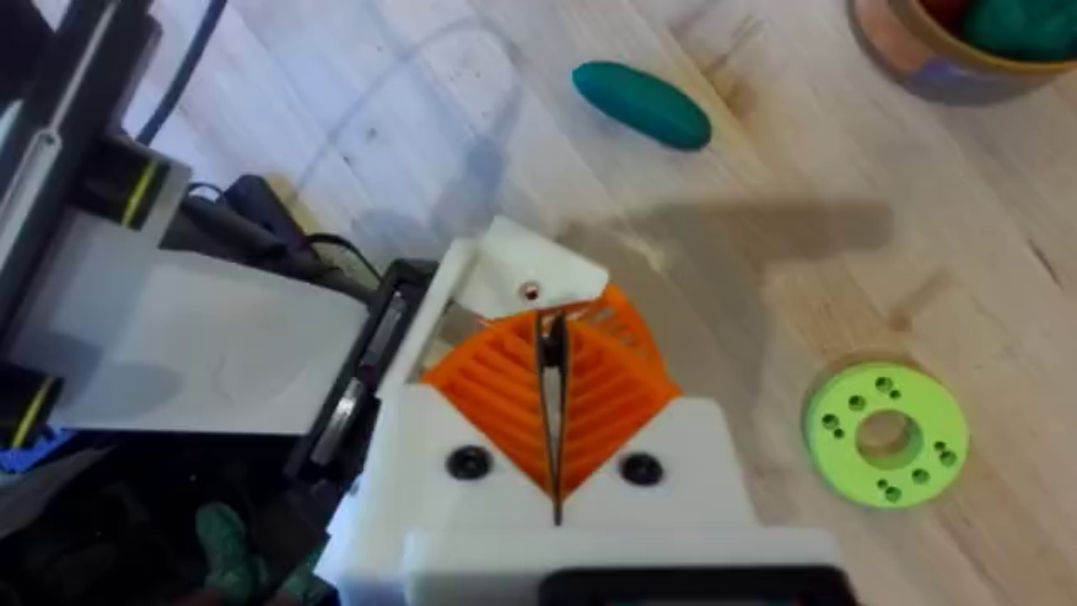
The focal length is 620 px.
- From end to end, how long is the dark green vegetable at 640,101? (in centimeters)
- Approximately 9.4 centimeters.
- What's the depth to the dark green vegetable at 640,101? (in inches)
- About 14.4 inches from the camera.
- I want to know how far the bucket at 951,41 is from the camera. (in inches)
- Approximately 10.8 inches.
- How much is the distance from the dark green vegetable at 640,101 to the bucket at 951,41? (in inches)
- Just about 6.1 inches.
